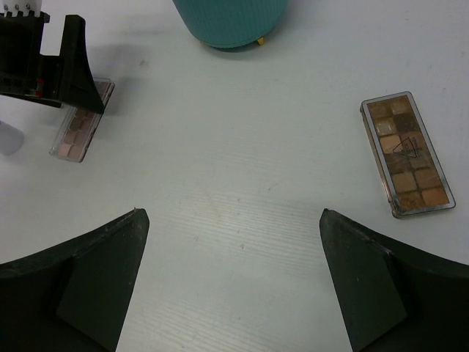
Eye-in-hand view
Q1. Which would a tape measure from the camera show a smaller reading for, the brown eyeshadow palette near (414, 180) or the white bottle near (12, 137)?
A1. The brown eyeshadow palette

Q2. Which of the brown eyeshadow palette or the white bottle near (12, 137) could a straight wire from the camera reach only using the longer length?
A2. The white bottle

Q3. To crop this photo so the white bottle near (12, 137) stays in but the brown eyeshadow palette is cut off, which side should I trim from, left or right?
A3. Right

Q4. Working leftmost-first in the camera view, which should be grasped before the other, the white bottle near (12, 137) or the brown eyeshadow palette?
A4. The white bottle

